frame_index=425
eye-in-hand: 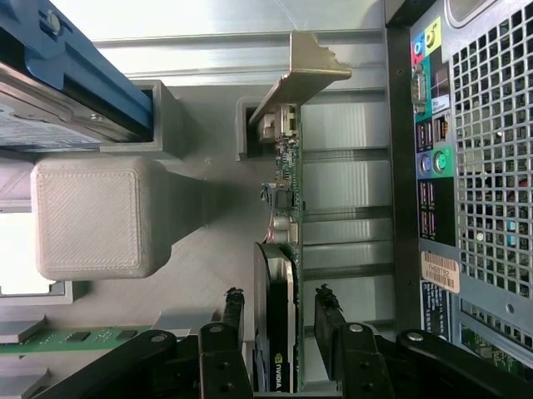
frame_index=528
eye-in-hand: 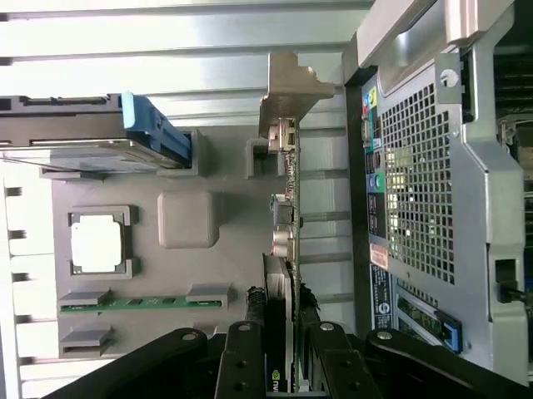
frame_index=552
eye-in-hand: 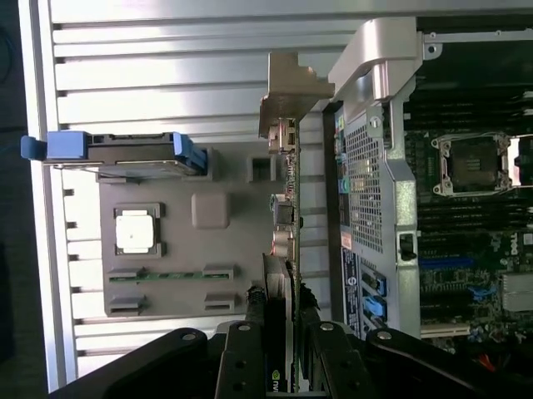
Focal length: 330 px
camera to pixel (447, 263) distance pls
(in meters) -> 0.396
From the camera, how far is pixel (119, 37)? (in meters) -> 0.399
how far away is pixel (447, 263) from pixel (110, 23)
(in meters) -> 0.506
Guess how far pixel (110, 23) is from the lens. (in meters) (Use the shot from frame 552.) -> 0.399
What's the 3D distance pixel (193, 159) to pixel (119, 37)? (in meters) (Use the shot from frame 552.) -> 0.220
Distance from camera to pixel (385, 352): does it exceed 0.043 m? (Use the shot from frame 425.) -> Yes.
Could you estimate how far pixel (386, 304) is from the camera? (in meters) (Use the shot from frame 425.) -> 0.224
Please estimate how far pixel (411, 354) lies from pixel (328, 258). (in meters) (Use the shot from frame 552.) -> 0.324
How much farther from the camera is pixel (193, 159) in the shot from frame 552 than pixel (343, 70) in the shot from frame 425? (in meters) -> 0.208
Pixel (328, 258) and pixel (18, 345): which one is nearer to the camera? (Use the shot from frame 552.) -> pixel (328, 258)
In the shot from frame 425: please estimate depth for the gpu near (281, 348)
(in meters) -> 0.141
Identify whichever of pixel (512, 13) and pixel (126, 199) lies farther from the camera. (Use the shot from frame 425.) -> pixel (512, 13)
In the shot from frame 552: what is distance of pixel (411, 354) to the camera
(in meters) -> 0.090
